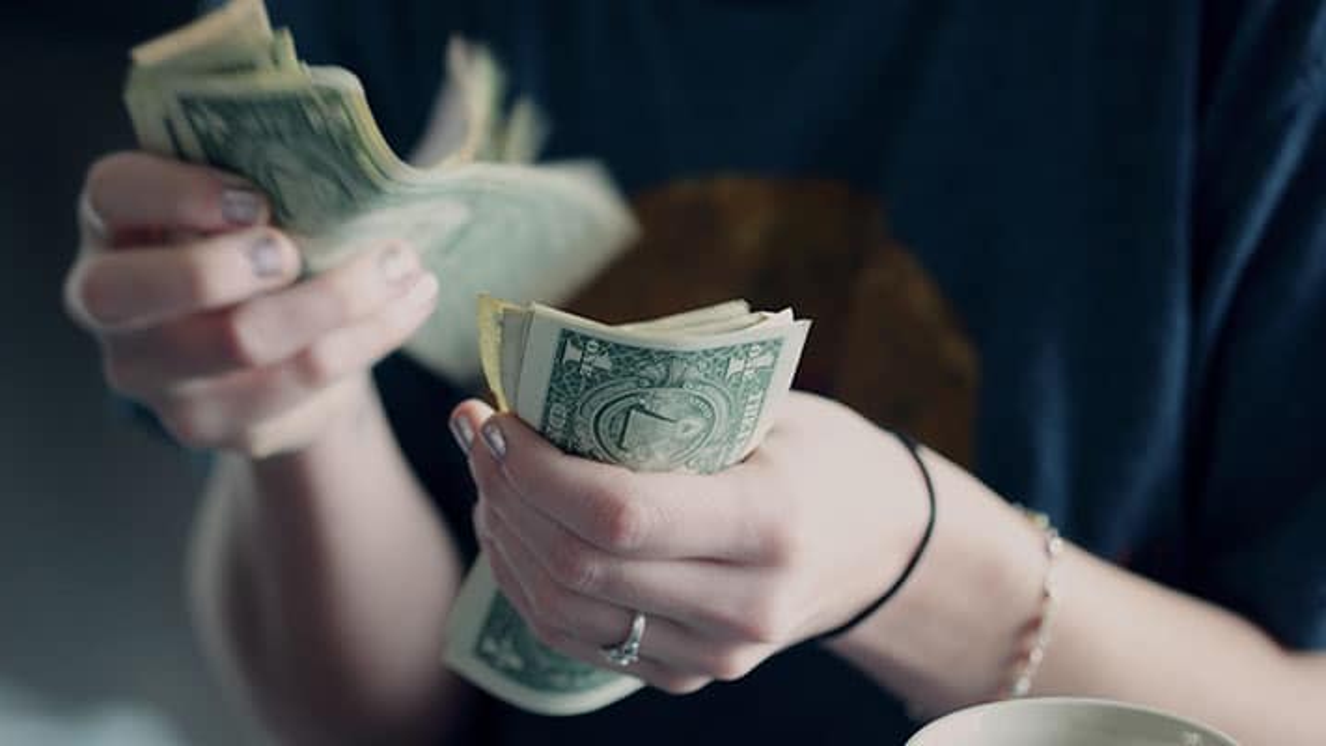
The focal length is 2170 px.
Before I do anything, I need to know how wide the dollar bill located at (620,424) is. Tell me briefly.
The dollar bill located at (620,424): about 2.3 inches.

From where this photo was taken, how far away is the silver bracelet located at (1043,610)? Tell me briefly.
The silver bracelet located at (1043,610) sits about 22.9 inches away.

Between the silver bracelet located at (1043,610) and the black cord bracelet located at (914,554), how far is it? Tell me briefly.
About 1.8 inches, straight-line.

